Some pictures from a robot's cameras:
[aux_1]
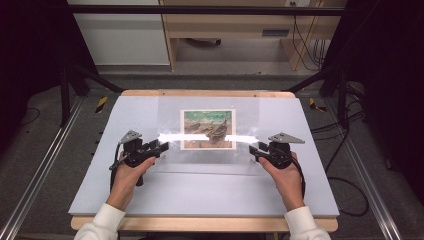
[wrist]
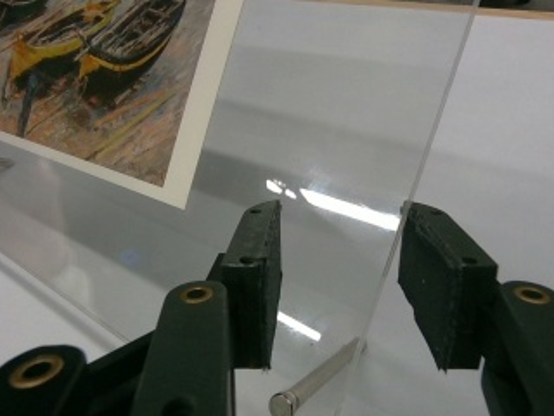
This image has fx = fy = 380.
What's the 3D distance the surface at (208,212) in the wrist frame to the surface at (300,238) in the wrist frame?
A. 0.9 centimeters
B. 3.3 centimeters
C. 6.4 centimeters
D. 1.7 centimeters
C

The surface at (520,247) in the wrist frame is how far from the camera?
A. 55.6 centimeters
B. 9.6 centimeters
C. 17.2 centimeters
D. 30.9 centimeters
C

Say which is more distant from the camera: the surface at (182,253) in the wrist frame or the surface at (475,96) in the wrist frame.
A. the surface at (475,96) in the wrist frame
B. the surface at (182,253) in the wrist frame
A

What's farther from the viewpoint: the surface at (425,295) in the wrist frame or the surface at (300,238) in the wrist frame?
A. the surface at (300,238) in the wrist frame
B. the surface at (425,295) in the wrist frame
A

